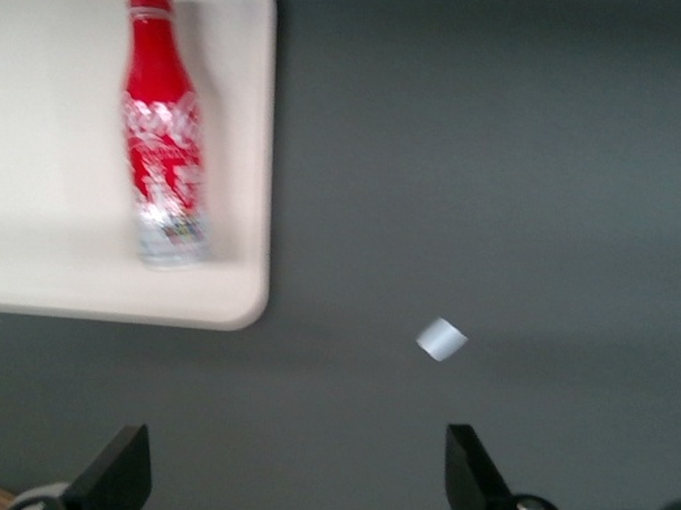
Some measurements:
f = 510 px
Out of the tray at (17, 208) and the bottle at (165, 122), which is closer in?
It looks like the bottle is nearer.

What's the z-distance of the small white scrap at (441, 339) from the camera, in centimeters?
40 cm.

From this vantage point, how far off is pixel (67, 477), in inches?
I'd say 17 in.

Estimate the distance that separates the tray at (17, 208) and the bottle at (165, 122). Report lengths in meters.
I get 0.16 m.

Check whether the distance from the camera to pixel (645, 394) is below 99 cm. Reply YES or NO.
YES

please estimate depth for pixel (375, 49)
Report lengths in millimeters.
353 mm from the camera.

